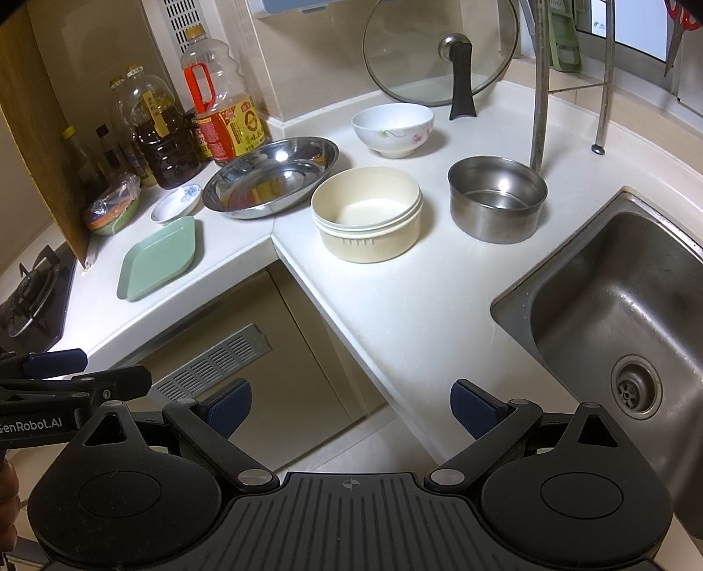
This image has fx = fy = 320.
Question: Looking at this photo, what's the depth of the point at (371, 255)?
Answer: Depth: 32.7 centimeters.

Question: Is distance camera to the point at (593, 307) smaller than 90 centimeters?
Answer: yes

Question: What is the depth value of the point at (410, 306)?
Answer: About 29.6 centimeters from the camera.

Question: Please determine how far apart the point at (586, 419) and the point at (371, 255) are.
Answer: About 27.4 centimeters.

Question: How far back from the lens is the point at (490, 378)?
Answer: The point at (490, 378) sits about 23.9 centimeters away.

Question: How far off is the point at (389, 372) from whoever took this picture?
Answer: It's about 25.9 centimeters away.

